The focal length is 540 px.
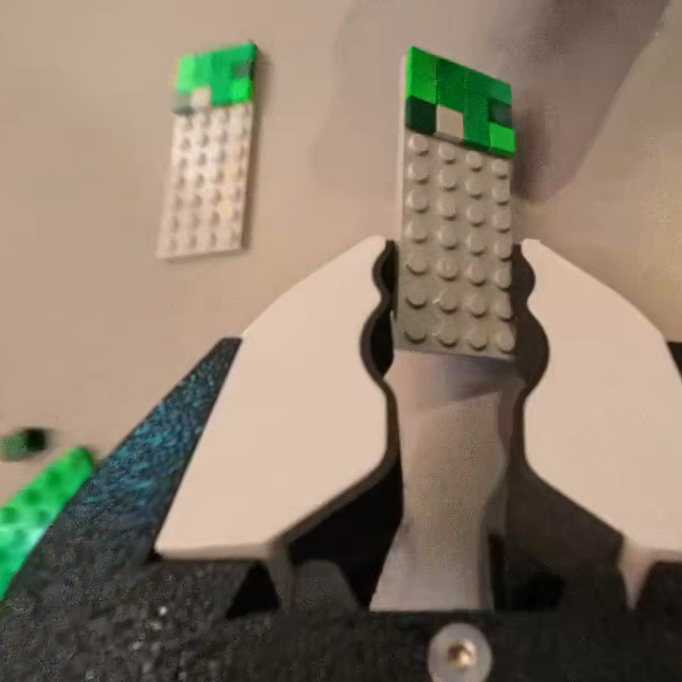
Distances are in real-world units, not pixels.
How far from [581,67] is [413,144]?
69 millimetres

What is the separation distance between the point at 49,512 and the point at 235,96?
5.80 inches

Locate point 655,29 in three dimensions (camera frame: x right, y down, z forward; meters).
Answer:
(0.095, -0.095, 0.139)

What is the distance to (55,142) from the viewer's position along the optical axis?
24.2 cm

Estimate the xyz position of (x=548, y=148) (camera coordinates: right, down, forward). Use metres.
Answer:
(0.063, -0.058, 0.148)

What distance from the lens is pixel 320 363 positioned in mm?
92

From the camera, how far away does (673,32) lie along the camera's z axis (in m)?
0.14

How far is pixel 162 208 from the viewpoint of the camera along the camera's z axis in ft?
0.69

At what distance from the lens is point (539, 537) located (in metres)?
0.07

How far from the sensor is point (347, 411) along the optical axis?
0.273 feet

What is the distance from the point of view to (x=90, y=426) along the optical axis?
203 mm

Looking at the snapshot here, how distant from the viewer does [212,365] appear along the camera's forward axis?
3.74 inches

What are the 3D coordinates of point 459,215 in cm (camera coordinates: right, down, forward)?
(3.1, -3.2, 13.0)

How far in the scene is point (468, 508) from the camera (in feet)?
0.47
